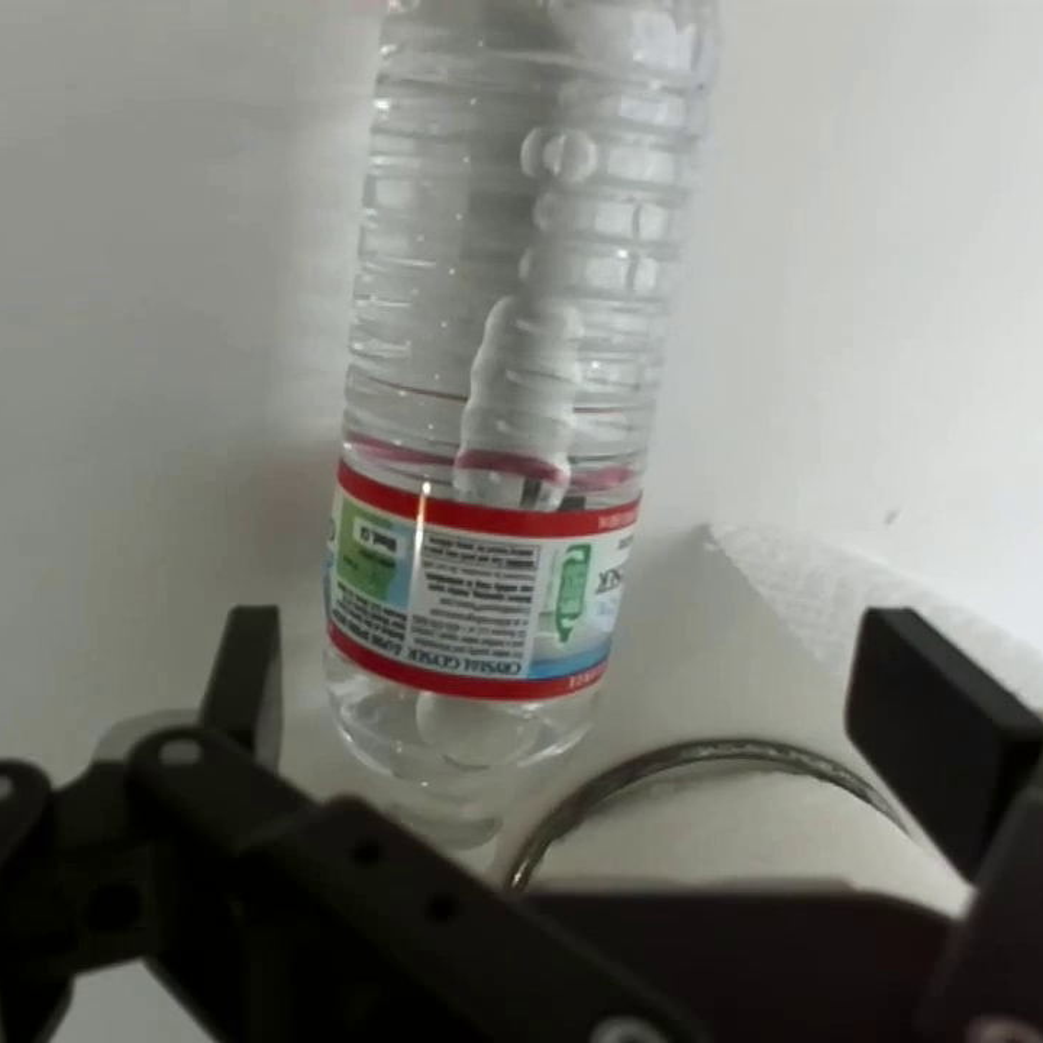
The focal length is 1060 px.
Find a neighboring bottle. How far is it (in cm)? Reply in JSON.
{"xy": [543, 91], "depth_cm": 18.0}
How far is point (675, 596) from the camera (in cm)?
28.0
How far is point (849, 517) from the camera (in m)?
0.28
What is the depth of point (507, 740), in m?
0.21
